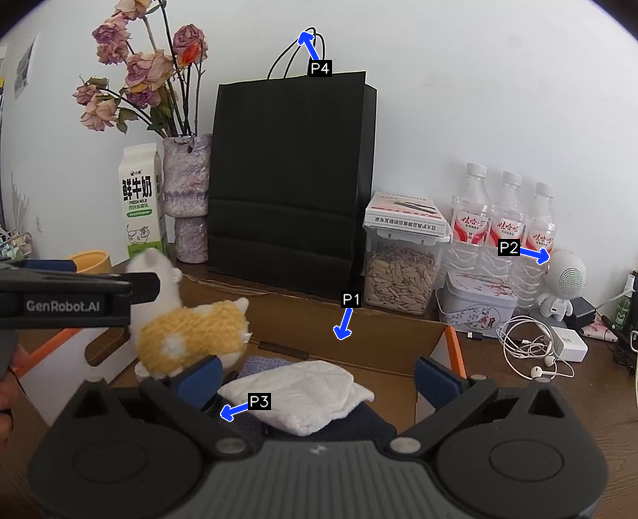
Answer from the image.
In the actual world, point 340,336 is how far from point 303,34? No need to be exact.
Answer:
514 mm
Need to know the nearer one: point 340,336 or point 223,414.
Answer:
Point 223,414
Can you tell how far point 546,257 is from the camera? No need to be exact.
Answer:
366 mm
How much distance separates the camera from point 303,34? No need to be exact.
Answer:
387 mm
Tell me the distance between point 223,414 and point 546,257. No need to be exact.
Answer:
485 mm
